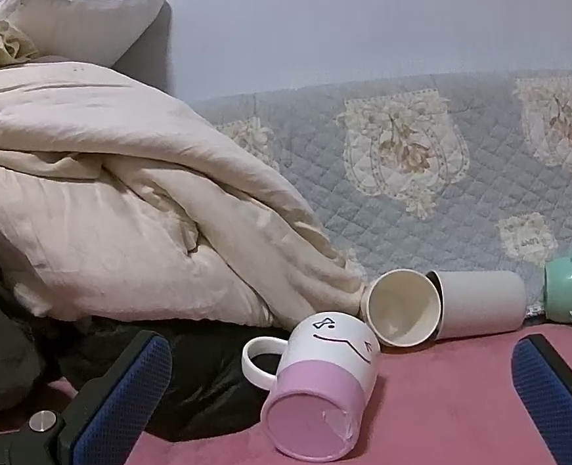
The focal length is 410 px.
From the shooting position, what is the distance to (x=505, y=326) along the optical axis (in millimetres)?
398

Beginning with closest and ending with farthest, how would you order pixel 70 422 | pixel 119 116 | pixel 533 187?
pixel 70 422
pixel 119 116
pixel 533 187

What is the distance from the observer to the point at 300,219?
42.7cm

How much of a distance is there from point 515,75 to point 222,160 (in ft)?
1.683

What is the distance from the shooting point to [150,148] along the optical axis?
0.335 m

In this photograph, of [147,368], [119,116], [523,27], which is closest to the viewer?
[147,368]

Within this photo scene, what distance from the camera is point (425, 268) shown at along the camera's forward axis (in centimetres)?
53.9

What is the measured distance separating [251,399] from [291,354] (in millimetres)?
62

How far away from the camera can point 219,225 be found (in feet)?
1.152

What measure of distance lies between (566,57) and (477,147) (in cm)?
33.1

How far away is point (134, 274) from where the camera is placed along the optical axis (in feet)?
0.920

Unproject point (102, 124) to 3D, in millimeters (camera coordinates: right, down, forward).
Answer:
(-163, -92, 320)

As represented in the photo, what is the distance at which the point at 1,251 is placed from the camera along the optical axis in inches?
11.76

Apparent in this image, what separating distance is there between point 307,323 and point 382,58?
53.4cm

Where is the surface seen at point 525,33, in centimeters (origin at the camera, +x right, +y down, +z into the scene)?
(44.6, -38.2, 60.4)

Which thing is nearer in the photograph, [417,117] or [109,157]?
[109,157]

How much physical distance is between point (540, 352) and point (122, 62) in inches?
33.39

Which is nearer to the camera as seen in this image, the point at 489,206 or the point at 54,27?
the point at 54,27

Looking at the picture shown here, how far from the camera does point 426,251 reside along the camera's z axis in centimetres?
55.1

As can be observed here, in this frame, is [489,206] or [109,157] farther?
[489,206]

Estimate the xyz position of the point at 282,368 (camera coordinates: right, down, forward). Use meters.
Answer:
(-0.004, 0.093, 0.268)

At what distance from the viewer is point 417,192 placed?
569 mm

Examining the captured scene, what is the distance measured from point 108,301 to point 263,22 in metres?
0.604
